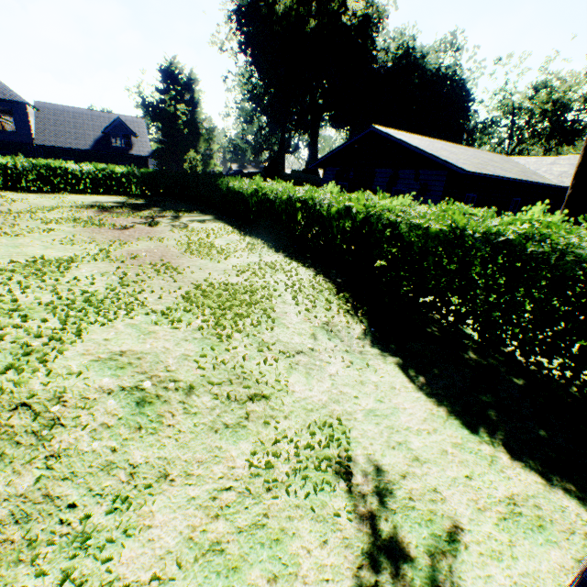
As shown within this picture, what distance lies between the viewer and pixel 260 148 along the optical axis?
3009 inches

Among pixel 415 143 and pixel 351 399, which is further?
pixel 415 143

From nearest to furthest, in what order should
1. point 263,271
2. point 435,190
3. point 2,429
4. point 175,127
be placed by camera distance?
point 2,429 → point 263,271 → point 435,190 → point 175,127

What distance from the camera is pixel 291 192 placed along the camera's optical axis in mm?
12312

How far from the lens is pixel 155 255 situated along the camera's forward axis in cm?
932

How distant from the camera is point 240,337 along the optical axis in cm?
548

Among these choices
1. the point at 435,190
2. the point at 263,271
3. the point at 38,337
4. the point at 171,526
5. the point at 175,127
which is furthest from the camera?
the point at 175,127

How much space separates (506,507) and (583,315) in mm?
3382

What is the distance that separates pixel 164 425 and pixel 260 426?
1295mm

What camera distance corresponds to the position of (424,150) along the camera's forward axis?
14328mm

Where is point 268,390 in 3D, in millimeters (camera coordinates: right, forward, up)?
(-405, 4707, -1552)

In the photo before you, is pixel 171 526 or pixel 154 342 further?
pixel 154 342

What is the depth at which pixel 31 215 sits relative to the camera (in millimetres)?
13625

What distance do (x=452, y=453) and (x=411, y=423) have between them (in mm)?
672

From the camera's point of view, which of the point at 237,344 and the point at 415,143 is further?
the point at 415,143

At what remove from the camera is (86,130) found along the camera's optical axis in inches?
1260

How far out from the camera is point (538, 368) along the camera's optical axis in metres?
5.70

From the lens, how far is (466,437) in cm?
459

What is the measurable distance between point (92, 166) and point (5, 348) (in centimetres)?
2629

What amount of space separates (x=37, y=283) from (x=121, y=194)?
892 inches

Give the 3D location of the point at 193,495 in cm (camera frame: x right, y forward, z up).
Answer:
(-115, 339, -234)

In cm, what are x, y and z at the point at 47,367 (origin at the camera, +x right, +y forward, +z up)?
(-342, 408, -103)

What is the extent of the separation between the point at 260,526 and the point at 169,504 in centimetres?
105
